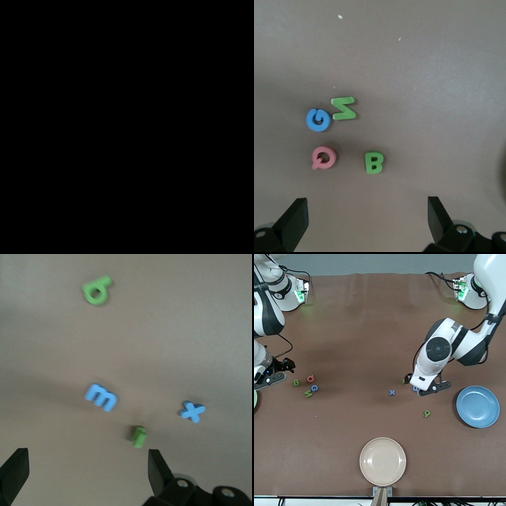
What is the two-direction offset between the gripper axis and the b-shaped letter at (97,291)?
Right by 0.5 centimetres, up by 16.2 centimetres
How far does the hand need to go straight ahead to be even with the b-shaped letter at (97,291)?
8.6 centimetres
